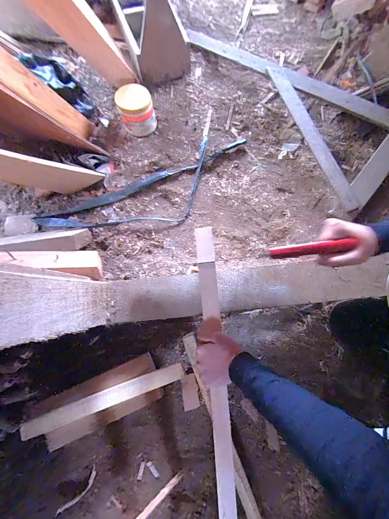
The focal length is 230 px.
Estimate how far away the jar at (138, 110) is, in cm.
68.5
